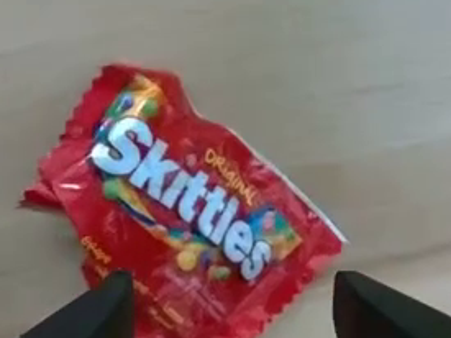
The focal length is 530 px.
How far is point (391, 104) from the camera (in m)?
0.142
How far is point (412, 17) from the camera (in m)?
0.137
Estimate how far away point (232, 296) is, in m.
0.140
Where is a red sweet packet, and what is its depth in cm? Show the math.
Position in the image: (189, 214)
Opposite edges: (63, 133), (264, 324)
Size in the image = sqrt((264 - 63)**2 + (324 - 133)**2) = 277 px
Physical size ~ 7.3 cm
Depth = focal length * physical size / size in the image = 530 * 7.3 / 277 = 14.0 cm
